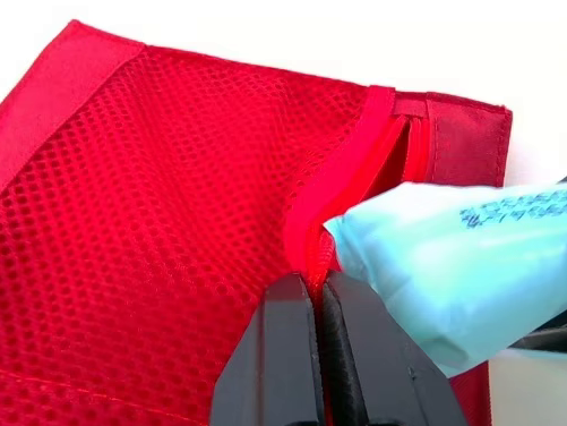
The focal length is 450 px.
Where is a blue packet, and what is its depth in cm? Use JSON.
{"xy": [471, 266], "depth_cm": 9.5}
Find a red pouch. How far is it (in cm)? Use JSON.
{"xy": [96, 247], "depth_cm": 12.2}
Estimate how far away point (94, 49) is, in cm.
16.5
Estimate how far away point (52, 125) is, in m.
0.14
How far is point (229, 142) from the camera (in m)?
0.15
